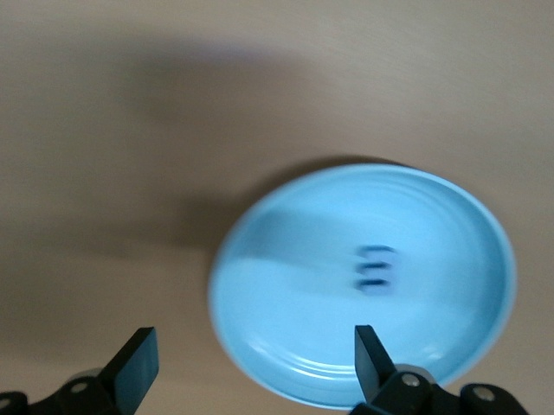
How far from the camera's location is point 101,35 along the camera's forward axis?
0.184 meters

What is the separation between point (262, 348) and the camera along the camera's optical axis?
0.252 m

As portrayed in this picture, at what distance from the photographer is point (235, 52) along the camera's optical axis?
0.612 ft

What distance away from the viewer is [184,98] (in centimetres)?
19.6

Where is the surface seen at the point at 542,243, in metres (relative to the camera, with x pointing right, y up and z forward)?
(0.183, -0.024, 0.230)

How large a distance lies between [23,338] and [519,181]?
0.385 m

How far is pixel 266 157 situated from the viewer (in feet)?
0.685

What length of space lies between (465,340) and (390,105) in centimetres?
17.6

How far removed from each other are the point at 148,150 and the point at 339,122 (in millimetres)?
119

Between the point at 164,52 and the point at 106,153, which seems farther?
the point at 106,153

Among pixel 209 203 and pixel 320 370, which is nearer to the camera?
pixel 209 203

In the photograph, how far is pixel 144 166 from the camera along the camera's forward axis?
212mm

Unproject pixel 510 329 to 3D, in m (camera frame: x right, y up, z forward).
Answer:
(0.181, -0.095, 0.259)

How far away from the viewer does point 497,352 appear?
0.268m

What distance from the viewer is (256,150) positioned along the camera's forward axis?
20.7 centimetres

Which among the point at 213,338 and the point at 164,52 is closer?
the point at 164,52

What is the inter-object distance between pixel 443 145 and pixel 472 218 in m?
0.048

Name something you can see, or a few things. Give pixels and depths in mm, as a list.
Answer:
- dark blue letter [375,266]: 232 mm
- sky blue plate [286,277]: 235 mm
